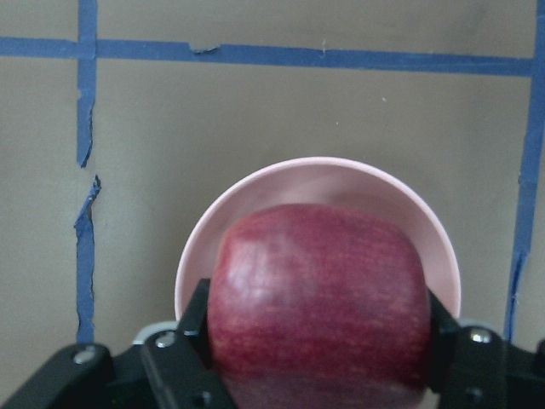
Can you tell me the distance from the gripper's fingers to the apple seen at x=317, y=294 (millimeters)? Straight-line range from the fingertips to the apple seen at x=317, y=294: 45 mm.
